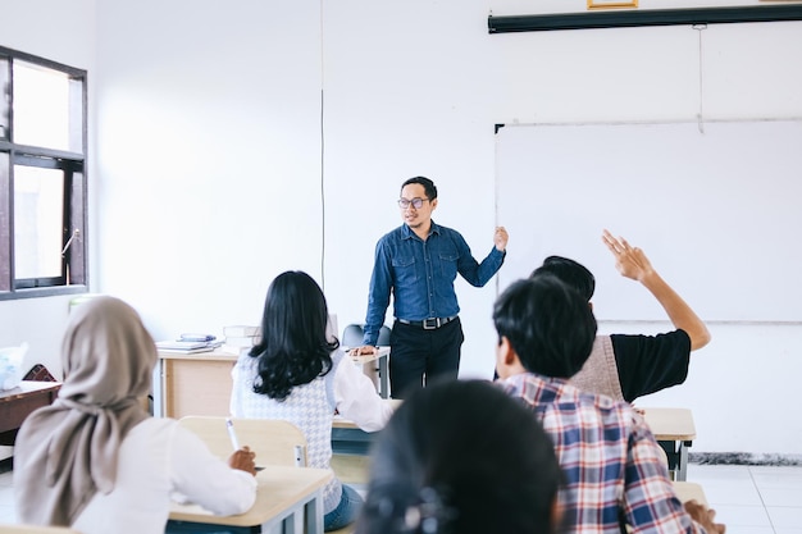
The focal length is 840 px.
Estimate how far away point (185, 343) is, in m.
4.613
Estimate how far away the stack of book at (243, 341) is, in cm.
462.5
